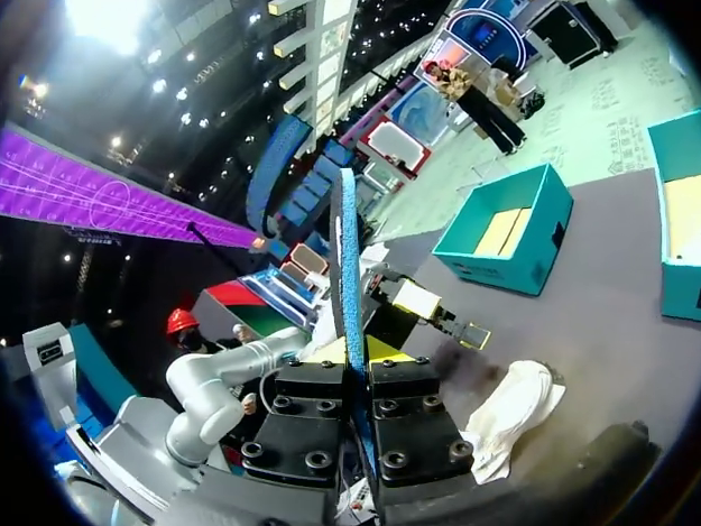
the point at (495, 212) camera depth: 0.755 metres
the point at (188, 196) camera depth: 6.366 metres
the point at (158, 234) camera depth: 6.014 metres
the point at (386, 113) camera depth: 7.369 metres
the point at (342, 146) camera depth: 7.827 metres
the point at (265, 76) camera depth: 5.000 metres
